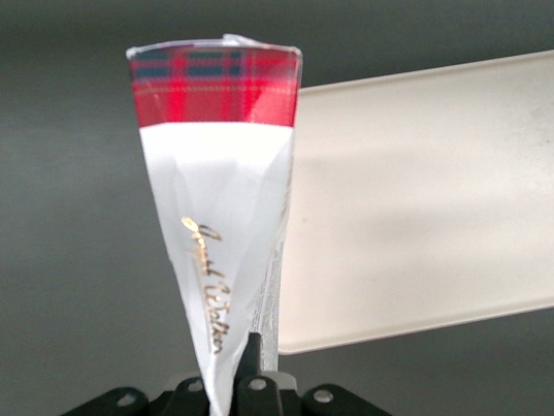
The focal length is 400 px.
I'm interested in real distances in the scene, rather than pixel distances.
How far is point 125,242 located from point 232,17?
0.244m

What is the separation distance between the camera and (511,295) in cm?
43.6

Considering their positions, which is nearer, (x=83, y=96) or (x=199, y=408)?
(x=199, y=408)

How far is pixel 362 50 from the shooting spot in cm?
39.8

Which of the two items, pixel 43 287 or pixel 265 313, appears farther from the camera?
pixel 43 287

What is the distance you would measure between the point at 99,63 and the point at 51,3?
6.8cm

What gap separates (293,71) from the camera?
0.093 meters

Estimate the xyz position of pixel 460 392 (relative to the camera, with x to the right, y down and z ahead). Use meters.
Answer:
(0.206, 0.208, 0.446)

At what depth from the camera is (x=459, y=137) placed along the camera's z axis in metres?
0.414

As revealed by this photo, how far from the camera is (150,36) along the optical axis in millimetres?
382

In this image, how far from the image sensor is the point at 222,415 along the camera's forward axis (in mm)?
103

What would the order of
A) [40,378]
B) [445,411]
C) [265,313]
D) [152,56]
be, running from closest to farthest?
1. [152,56]
2. [265,313]
3. [40,378]
4. [445,411]

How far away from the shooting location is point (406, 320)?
0.430 meters

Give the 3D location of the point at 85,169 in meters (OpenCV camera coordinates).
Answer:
(-0.190, -0.038, 0.389)

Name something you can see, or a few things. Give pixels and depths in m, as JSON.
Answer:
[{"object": "red cookie box", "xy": [216, 191], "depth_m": 0.091}]

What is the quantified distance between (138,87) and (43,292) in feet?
1.273

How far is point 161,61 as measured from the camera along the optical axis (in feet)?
0.295

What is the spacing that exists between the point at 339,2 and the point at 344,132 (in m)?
0.123
